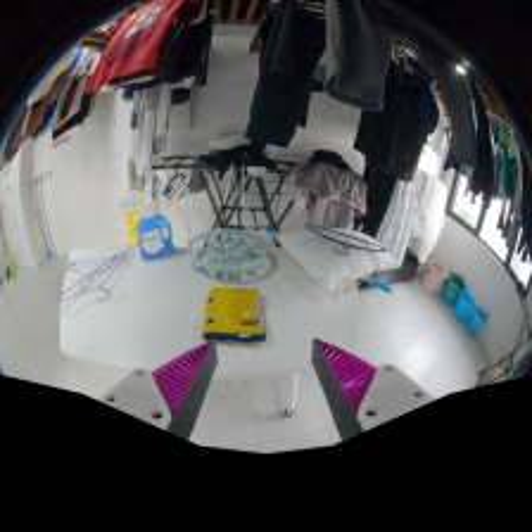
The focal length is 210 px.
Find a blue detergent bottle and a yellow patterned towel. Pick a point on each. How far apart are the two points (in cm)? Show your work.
Blue detergent bottle: at (155, 233), depth: about 72.8 cm
Yellow patterned towel: at (229, 312), depth: about 57.5 cm
Gap across the image: about 41.7 cm
Depth gap = 72.8 - 57.5 = 15.3 cm
Straight-line distance = sqrt(gap across the image^2 + depth gap^2) = sqrt(41.7^2 + 15.3^2) = 44.4 cm
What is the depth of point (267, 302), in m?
0.674
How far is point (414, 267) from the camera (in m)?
2.593
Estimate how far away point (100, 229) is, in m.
1.649
